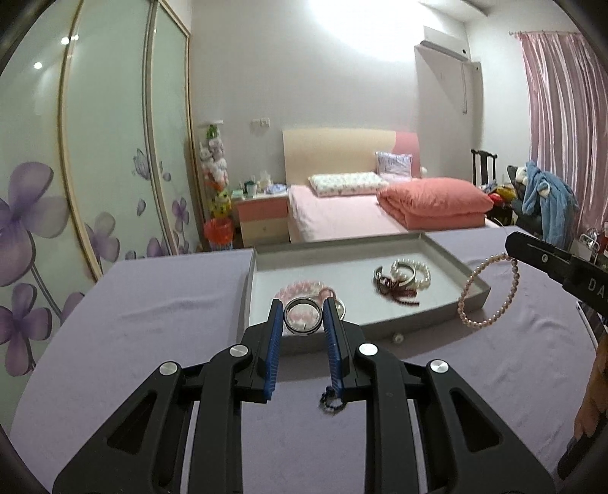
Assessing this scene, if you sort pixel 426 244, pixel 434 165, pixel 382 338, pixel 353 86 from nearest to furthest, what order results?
pixel 382 338
pixel 426 244
pixel 353 86
pixel 434 165

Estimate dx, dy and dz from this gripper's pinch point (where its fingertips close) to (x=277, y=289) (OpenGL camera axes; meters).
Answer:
(-0.038, -0.028, -0.208)

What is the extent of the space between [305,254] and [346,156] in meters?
1.990

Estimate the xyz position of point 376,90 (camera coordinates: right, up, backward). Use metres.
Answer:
(0.745, 1.604, -1.937)

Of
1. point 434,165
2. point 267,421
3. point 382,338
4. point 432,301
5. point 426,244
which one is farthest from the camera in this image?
point 434,165

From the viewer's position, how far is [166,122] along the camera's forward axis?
132.3cm

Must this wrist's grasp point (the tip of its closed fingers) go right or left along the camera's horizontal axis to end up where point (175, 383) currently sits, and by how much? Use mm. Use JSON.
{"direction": "left", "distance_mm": 38}

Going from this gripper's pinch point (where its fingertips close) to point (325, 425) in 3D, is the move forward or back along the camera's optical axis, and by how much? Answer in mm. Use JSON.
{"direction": "forward", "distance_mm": 26}

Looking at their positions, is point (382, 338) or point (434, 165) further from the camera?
point (434, 165)

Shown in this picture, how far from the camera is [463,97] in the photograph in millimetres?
2007

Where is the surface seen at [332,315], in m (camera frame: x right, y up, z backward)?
(0.013, -0.030, -0.101)

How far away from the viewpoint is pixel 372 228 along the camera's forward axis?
129.0 cm

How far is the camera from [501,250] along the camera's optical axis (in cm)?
39.8

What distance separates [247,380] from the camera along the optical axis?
6.3 cm

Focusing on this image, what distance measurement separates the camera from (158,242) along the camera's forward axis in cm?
129.1

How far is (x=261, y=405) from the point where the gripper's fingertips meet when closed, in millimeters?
125

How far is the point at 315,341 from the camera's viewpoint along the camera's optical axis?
22.3 cm

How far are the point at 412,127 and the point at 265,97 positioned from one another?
157.9 cm

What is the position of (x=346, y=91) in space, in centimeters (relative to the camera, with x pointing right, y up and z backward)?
(42.3, 153.2, -191.8)

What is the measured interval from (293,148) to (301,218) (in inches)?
35.90

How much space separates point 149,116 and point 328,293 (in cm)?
150.6

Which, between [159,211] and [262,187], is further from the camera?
[262,187]

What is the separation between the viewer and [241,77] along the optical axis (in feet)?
5.667

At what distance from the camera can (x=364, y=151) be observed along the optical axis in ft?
7.005

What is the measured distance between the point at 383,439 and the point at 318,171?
2.259 meters

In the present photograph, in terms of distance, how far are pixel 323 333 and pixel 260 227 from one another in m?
1.883

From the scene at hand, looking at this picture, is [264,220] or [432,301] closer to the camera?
[432,301]
